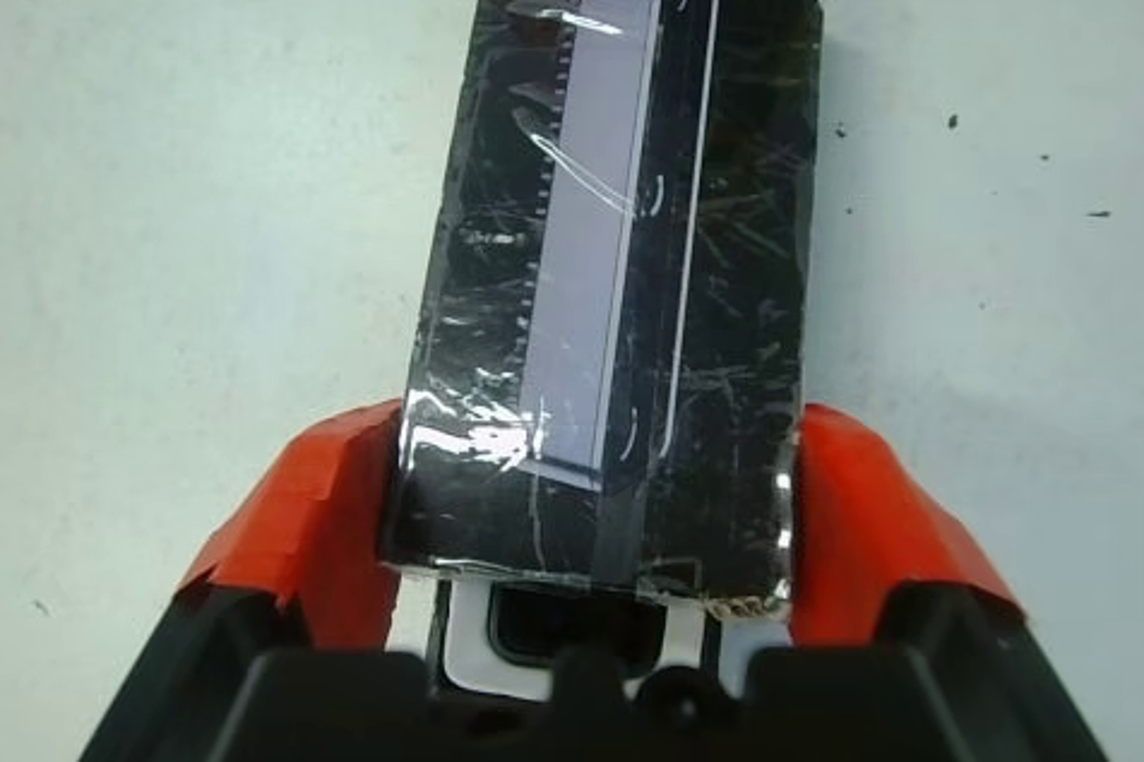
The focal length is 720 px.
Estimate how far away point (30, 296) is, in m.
0.157
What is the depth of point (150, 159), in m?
0.154
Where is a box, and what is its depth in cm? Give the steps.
Position in the image: (602, 409)
Endpoints: (436, 239), (805, 261)
Size in the image = √((805 − 436)² + (261 − 239)²) = 370 px
Actual size ≈ 5.6 cm
Distance from the camera = focal length × actual size ÷ size in the image = 720 × 5.6 ÷ 370 = 10.9 cm
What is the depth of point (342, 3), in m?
0.150
